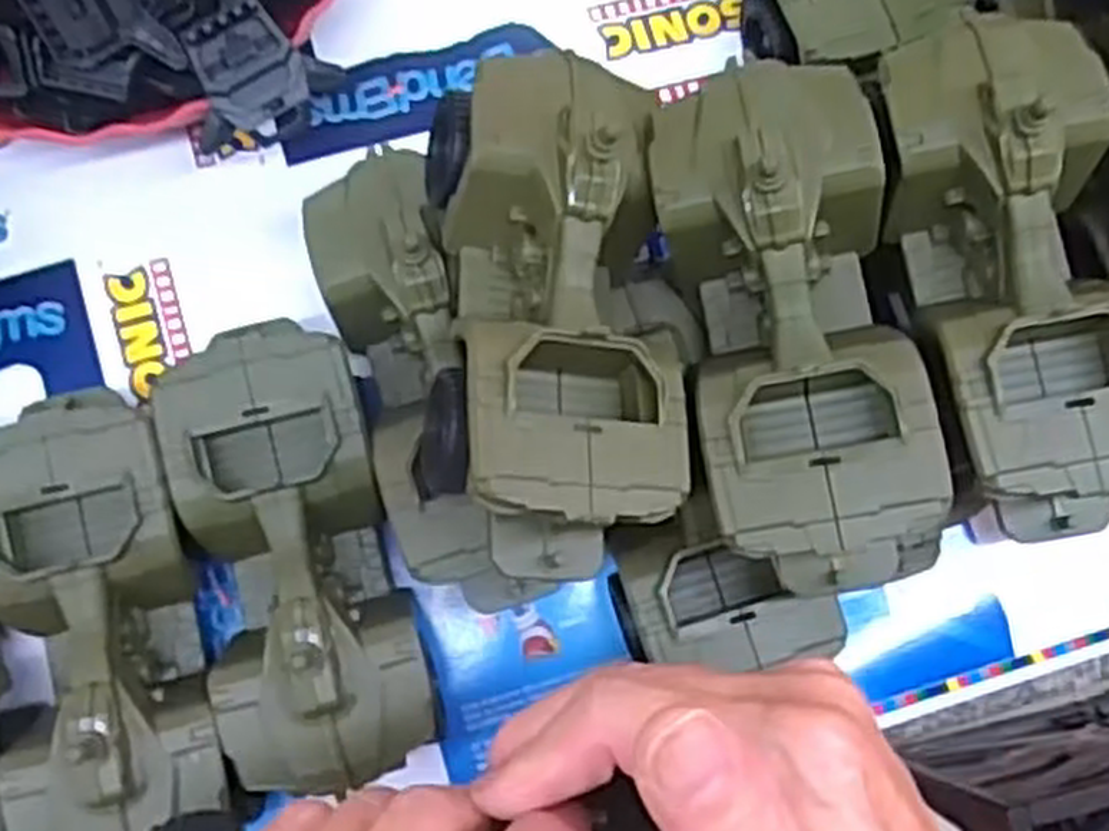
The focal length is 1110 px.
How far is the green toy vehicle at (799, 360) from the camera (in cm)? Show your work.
Opposite edges: (741, 65), (854, 590)
Real size ≈ 19.3 cm
Size in pixels = √((854 - 741)² + (590 - 65)²) = 537 px
Depth = focal length · real size / size in pixels = 1110 · 19.3 / 537 = 39.9 cm
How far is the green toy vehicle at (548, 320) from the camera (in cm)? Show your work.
Opposite edges: (539, 53), (586, 524)
Real size ≈ 17.3 cm
Size in pixels = √((586 - 539)² + (524 - 53)²) = 473 px
Depth = focal length · real size / size in pixels = 1110 · 17.3 / 473 = 40.6 cm
